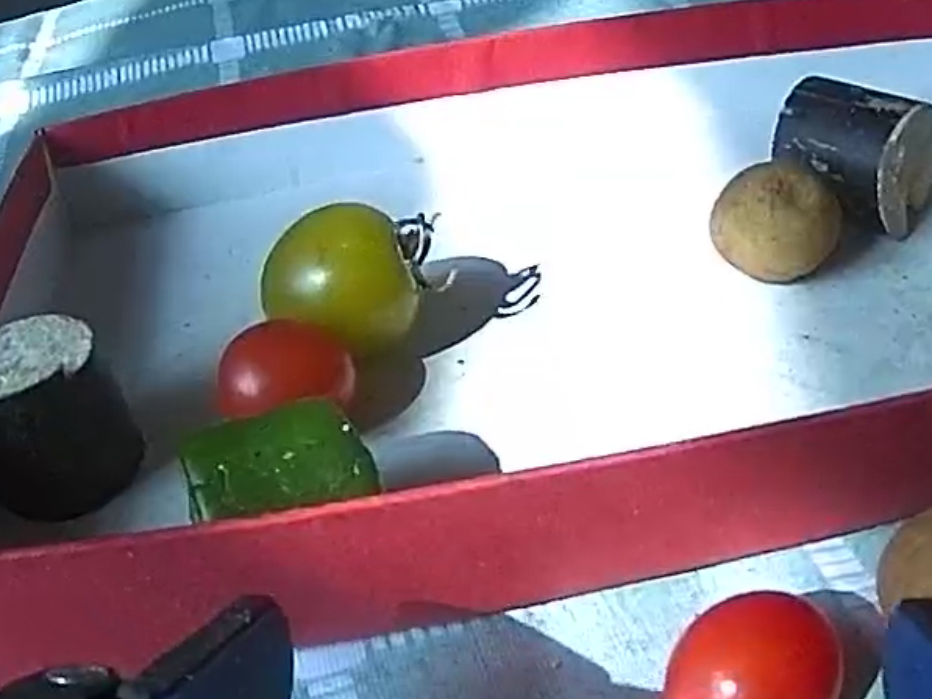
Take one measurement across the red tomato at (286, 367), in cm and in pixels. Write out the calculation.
Actual size ≈ 2.7 cm
Endpoints: (216, 373), (355, 362)
Size in pixels = √((355 - 216)² + (373 - 362)²) = 139 px
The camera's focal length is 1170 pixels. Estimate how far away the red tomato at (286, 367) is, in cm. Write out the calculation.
Distance from the camera = focal length · actual size / size in pixels = 1170 · 2.7 / 139 = 22.7 cm
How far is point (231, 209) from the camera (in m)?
0.321
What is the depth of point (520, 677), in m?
0.180
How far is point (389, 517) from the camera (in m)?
0.170
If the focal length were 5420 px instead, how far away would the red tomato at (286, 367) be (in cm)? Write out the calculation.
Distance from the camera = focal length · actual size / size in pixels = 5420 · 2.7 / 139 = 105.3 cm
